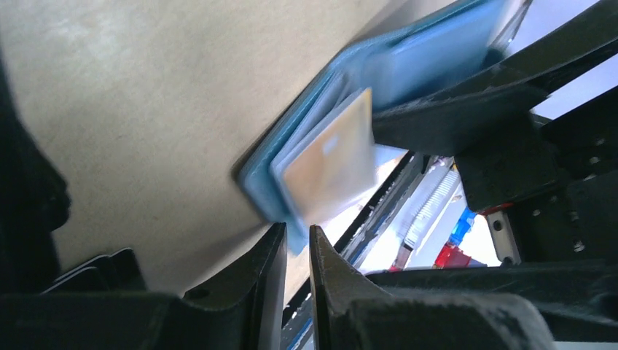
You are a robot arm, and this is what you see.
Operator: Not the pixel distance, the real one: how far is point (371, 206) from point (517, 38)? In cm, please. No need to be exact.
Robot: 54
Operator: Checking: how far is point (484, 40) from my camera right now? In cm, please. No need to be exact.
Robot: 16
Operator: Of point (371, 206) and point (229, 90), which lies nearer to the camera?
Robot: point (229, 90)
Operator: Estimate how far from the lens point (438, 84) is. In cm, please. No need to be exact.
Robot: 17
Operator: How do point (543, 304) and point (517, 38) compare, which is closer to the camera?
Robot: point (543, 304)
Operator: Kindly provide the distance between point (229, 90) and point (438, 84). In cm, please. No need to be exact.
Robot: 13
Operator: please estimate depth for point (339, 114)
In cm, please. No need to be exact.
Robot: 13
